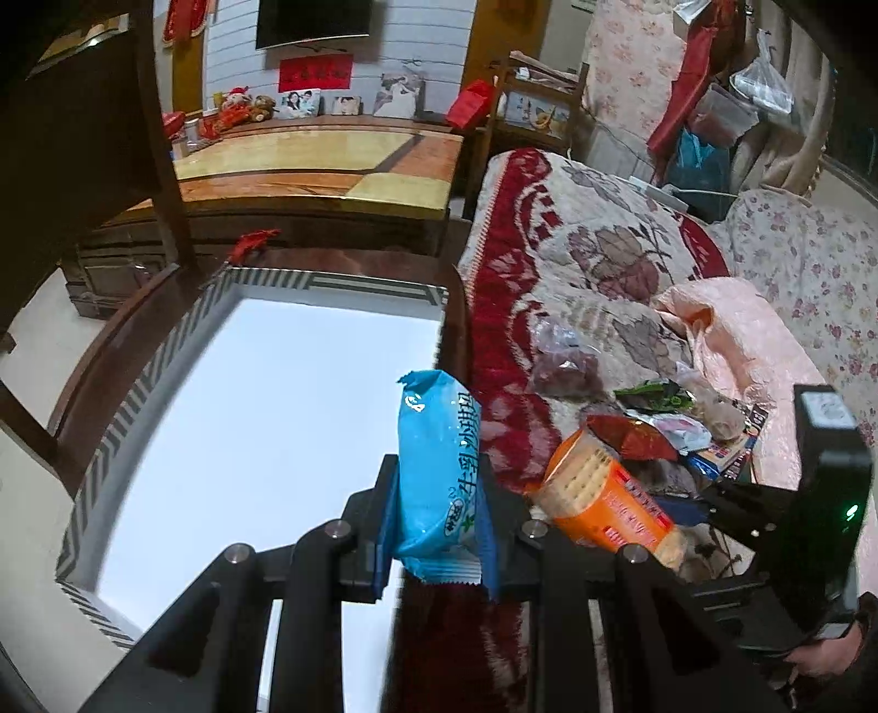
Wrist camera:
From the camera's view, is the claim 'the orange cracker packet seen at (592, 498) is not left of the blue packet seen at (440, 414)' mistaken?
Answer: no
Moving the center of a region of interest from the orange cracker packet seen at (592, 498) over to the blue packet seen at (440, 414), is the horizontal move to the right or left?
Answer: left
